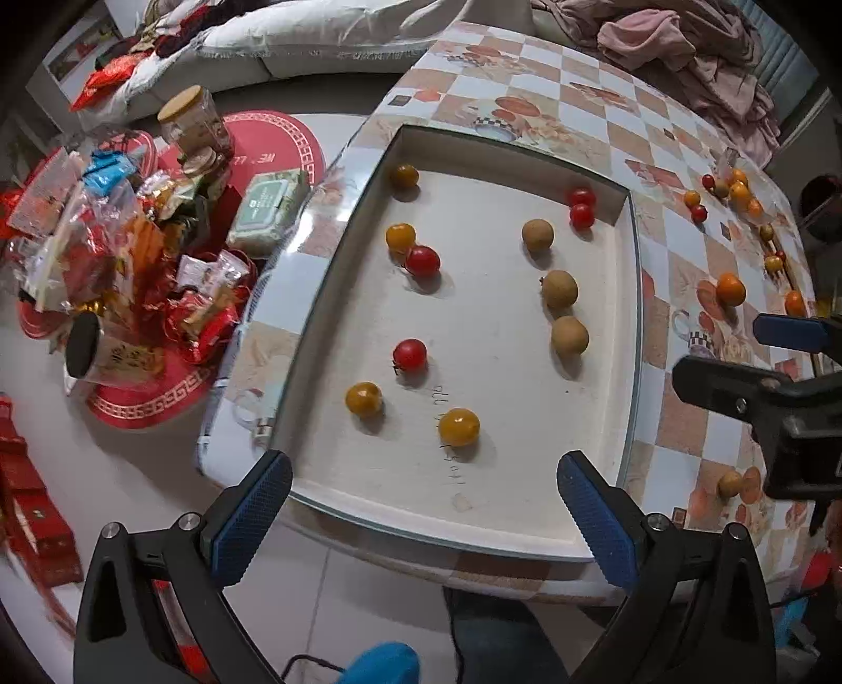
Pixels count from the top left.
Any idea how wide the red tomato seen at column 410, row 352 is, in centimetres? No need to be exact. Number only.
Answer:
2
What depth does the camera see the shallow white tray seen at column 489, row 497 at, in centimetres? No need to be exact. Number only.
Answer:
19
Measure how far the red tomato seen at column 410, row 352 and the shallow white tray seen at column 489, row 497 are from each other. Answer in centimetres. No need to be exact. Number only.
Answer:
10
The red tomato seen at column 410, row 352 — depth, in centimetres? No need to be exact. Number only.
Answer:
19
